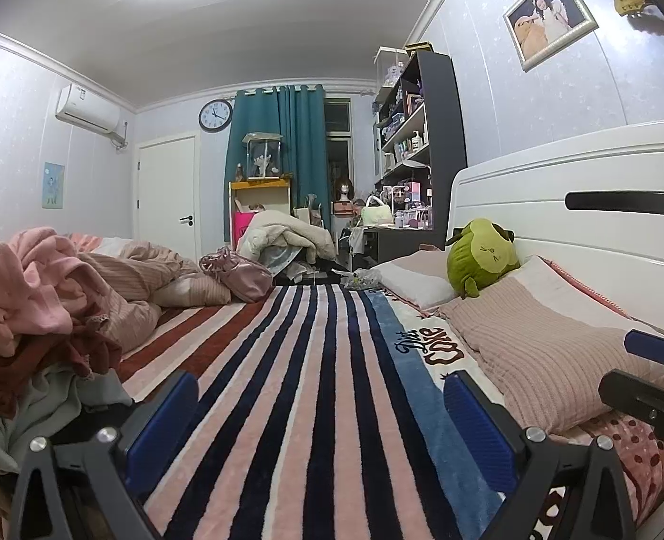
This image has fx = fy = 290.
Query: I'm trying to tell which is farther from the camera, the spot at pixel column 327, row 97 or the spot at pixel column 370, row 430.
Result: It's the spot at pixel column 327, row 97.
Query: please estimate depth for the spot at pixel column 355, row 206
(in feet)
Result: The spot at pixel column 355, row 206 sits about 10.6 feet away.
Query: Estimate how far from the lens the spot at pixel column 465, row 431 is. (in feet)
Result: The spot at pixel column 465, row 431 sits about 0.3 feet away.
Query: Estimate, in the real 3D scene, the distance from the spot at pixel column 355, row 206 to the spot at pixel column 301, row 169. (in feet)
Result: About 2.4 feet apart.
